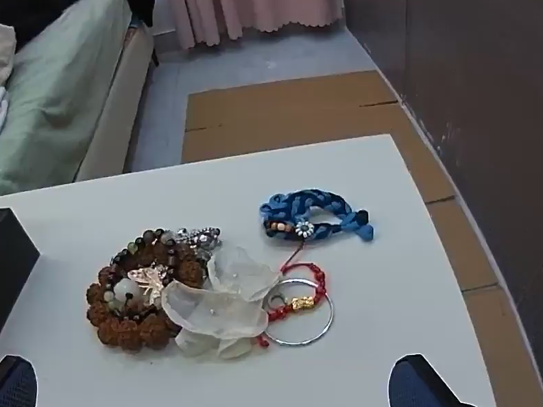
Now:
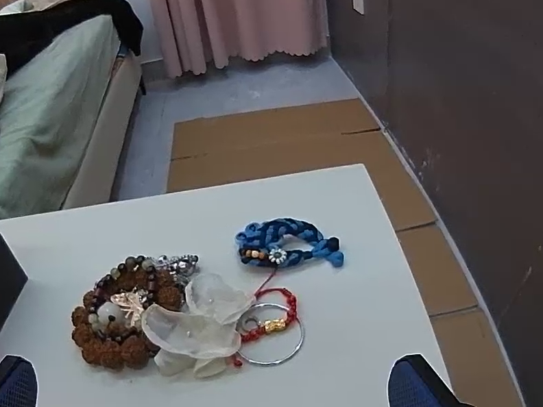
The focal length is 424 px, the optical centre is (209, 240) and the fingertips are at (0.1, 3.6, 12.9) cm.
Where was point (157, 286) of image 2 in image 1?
[177, 261]
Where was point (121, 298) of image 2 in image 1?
[138, 274]
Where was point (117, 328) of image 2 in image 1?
[135, 306]
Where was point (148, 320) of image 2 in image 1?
[168, 297]
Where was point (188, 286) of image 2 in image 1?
[211, 261]
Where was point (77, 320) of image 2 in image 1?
[92, 298]
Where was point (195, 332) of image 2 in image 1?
[219, 310]
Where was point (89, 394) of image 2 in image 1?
[105, 376]
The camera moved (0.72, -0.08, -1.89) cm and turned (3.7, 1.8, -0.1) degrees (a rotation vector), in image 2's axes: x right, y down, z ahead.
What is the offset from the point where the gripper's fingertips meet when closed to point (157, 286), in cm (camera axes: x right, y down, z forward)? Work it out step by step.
Match in image 1: (177, 261)
Lens distortion: small
Corrected for the turn = (177, 261) rotated by (-3.7, -1.8, 0.1) degrees = (163, 289)
Shift in x = 163 − 157 = 6 px, too small to triangulate
Depth by eye ≈ 31.6 cm
Right of the camera = (x − centre x) × depth / focal length = (157 − 209) × 31.6 / 424 = -3.9 cm
Down from the camera = (y − centre y) × depth / focal length = (286 − 240) × 31.6 / 424 = 3.4 cm
Offset = (right, down, depth) − fingertips = (-3.9, 3.4, 31.6) − (0.1, 3.6, 12.9) = (-4.0, -0.2, 18.7) cm
Would closing now pinch that exact spot? no
